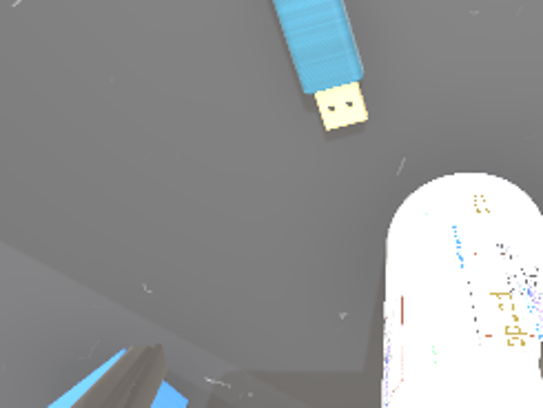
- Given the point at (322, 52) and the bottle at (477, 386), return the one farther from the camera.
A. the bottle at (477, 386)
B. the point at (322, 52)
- B. the point at (322, 52)
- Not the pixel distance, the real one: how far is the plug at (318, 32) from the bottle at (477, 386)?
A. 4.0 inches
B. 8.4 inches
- A. 4.0 inches
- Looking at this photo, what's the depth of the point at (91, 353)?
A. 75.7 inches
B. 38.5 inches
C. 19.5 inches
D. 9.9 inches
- D. 9.9 inches
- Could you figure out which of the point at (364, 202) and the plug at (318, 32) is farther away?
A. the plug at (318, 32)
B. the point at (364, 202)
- B. the point at (364, 202)
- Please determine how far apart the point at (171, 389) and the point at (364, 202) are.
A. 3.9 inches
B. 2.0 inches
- A. 3.9 inches
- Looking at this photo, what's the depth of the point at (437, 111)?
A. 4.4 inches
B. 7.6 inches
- B. 7.6 inches
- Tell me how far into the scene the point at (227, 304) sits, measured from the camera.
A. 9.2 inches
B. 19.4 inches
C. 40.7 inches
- A. 9.2 inches
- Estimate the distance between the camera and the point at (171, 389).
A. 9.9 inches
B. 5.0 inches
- A. 9.9 inches
